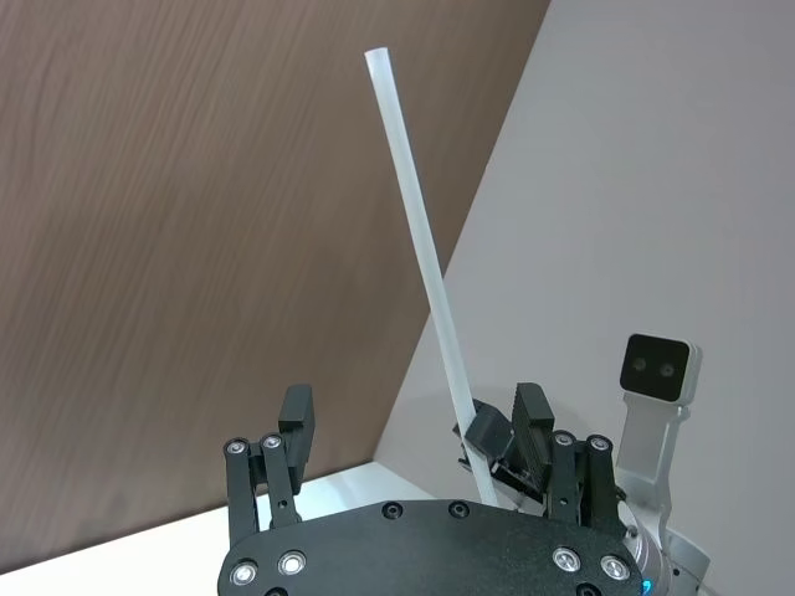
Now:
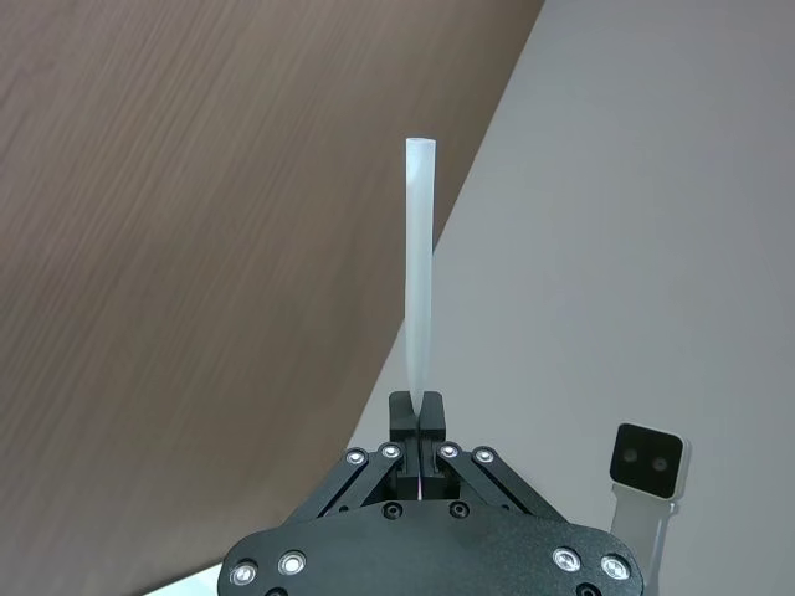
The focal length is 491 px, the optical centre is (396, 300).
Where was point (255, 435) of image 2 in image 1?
[304, 375]
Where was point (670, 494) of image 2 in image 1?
[676, 397]
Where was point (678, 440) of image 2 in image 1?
[685, 345]
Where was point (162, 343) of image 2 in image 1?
[207, 286]
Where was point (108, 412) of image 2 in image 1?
[166, 347]
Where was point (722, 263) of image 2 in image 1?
[780, 185]
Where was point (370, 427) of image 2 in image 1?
[419, 373]
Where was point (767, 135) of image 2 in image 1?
out of view
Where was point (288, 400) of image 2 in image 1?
[334, 344]
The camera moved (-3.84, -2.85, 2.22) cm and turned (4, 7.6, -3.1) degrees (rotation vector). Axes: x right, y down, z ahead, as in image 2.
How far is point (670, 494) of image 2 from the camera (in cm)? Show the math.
In image 1: (676, 397)
Lens distortion: small
With the camera's turn undone = (676, 397) rotated by (-4, -7.6, 3.1) degrees = (593, 439)
Parallax in x = 593 − 670 = -77 px
Pixels from centre = 593 − 396 = 197 px
Depth = (focal length × move right − pixels from centre × move ahead) ÷ parallax = (491 × (-3.84) − 197 × 2.22) ÷ (-77) = (-1885.44 − 437.34) ÷ (-77) = -2322.78 ÷ (-77) = 30.2 cm
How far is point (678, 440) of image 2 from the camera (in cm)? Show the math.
In image 1: (685, 345)
Lens distortion: small
With the camera's turn undone = (685, 345) rotated by (-4, -7.6, 3.1) degrees = (602, 389)
Parallax in x = 602 − 678 = -76 px
Pixels from centre = 602 − 396 = 206 px
Depth = (focal length × move right − pixels from centre × move ahead) ÷ parallax = (491 × (-3.84) − 206 × 2.22) ÷ (-76) = (-1885.44 − 457.32) ÷ (-76) = -2342.76 ÷ (-76) = 30.8 cm
